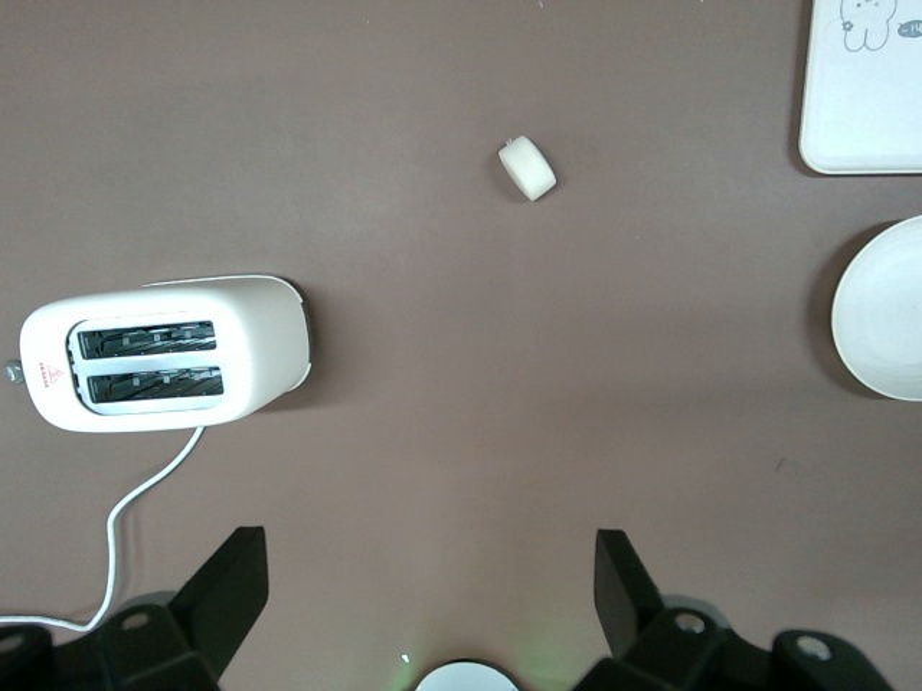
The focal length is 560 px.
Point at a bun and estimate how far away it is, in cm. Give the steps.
Location: (527, 167)
Opposite edges: (509, 140), (546, 193)
Span in the image = √((546 − 509)² + (193 − 140)²) = 65 px
Real span ≈ 6.7 cm
Distance = focal length × real span ÷ span in the image = 560 × 6.7 ÷ 65 = 57.7 cm
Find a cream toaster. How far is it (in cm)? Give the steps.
Location: (167, 357)
Opposite edges: (157, 283), (175, 429)
Span in the image = √((175 − 157)² + (429 − 283)²) = 147 px
Real span ≈ 13.9 cm
Distance = focal length × real span ÷ span in the image = 560 × 13.9 ÷ 147 = 53.0 cm
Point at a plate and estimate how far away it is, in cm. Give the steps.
Location: (882, 310)
Opposite edges: (876, 236), (876, 392)
Span in the image = 392 − 236 = 156 px
Real span ≈ 16.8 cm
Distance = focal length × real span ÷ span in the image = 560 × 16.8 ÷ 156 = 60.3 cm
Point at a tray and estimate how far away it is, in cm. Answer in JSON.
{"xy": [865, 87], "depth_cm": 56.7}
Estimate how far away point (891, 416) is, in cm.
63.0
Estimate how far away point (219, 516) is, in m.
0.693
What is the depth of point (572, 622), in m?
0.692
